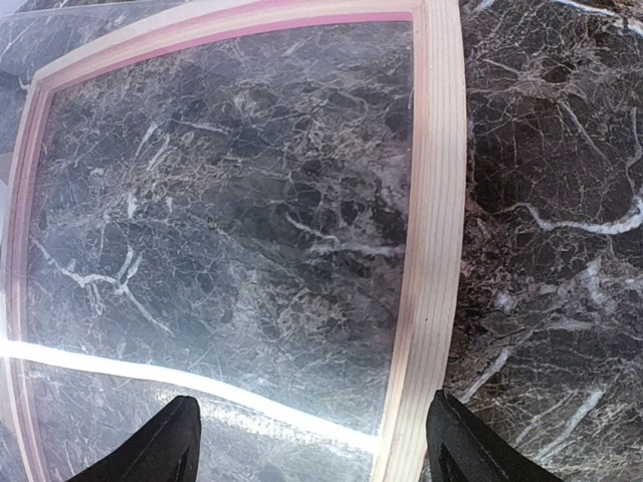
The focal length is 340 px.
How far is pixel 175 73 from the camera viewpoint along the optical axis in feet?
0.586

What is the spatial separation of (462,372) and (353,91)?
130 millimetres

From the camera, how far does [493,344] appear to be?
0.400ft

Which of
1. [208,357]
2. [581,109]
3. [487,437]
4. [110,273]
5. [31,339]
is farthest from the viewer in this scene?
[31,339]

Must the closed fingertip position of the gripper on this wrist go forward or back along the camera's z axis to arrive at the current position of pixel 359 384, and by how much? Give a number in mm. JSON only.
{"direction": "forward", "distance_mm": 44}

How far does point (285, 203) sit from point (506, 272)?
99 millimetres

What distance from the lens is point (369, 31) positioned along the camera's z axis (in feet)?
0.471

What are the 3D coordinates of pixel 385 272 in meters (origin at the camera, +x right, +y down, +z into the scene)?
(0.030, 0.013, 0.137)

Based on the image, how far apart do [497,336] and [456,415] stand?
59 mm

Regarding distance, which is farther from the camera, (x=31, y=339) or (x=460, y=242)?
(x=31, y=339)

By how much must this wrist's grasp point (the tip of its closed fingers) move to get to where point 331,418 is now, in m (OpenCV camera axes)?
(0.008, 0.027, 0.047)

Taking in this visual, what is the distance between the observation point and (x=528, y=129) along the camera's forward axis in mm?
120

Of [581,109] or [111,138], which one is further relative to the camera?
[111,138]

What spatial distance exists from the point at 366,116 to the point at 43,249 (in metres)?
0.254

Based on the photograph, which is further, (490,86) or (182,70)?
(182,70)

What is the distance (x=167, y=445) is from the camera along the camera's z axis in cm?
7.2

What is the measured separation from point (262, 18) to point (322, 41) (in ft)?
0.130

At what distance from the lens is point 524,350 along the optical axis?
4.63 inches

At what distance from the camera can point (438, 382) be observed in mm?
116

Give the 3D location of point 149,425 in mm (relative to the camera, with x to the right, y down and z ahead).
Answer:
(-42, 47, 73)

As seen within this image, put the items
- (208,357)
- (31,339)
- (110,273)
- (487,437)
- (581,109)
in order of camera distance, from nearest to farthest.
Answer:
(487,437) < (581,109) < (208,357) < (110,273) < (31,339)

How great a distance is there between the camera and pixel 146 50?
0.612 feet

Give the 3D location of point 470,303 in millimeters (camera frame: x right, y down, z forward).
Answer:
(63, 25, 126)

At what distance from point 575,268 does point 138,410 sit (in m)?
0.243

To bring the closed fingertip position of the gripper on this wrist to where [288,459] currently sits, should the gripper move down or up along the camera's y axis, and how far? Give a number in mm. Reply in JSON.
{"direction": "down", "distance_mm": 55}

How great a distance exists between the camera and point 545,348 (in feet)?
0.376

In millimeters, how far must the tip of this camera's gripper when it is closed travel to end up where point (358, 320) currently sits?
53
